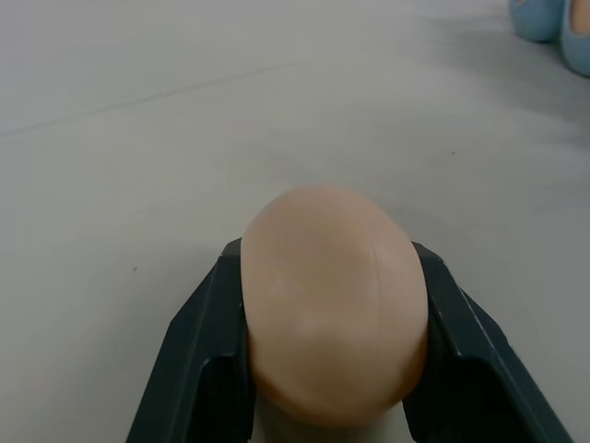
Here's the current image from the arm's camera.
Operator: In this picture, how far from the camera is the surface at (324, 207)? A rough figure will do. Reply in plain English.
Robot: From the viewpoint of this photo, the surface at (324, 207) is 0.07 metres away.
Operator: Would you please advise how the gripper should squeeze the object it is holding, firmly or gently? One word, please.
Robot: Gently
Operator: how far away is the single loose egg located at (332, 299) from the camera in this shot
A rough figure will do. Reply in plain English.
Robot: The estimated depth of the single loose egg located at (332, 299) from the camera is 0.06 metres.
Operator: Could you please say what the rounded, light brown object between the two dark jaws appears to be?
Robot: A brown egg
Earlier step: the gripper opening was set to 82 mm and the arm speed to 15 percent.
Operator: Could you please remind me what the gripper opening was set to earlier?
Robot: The gripper opening was set to 82 mm.
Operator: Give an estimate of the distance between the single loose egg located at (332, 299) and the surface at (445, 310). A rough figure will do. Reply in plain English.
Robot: Straight-line distance, the single loose egg located at (332, 299) to the surface at (445, 310): 0.02 metres.
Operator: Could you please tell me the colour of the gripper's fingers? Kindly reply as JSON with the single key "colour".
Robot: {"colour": "black"}
